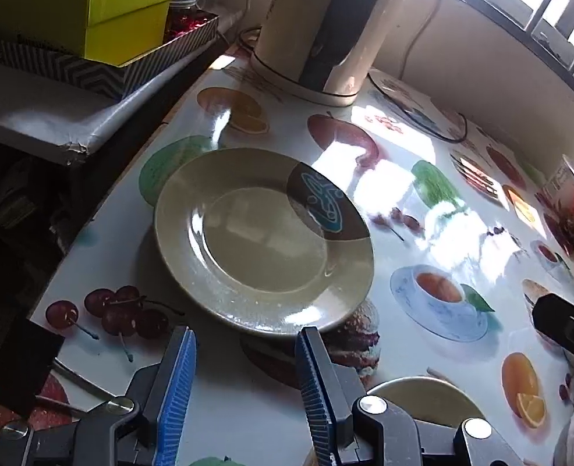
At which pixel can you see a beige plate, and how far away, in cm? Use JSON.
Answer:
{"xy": [262, 243], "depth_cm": 23.2}

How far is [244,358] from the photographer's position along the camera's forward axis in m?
0.189

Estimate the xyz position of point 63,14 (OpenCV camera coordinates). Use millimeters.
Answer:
(-193, -203, 231)

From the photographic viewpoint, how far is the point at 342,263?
0.238 meters

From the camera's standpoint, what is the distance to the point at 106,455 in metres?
0.055

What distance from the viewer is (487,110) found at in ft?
2.032

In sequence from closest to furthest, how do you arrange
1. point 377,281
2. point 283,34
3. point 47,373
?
point 47,373
point 377,281
point 283,34

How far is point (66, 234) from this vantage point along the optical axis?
46.1 centimetres

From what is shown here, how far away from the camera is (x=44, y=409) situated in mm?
129

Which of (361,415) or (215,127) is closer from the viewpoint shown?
(361,415)

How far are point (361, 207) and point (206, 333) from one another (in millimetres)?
175

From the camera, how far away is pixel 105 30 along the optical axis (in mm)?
267

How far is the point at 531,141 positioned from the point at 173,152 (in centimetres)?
74.2

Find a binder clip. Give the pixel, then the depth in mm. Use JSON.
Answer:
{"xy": [23, 368], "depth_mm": 135}

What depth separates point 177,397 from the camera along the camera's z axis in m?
0.085

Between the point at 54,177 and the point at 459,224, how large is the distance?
566mm

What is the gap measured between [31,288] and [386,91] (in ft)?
2.755

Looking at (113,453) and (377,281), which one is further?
(377,281)

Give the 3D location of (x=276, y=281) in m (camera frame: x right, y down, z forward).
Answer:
(-0.006, 0.030, 0.218)
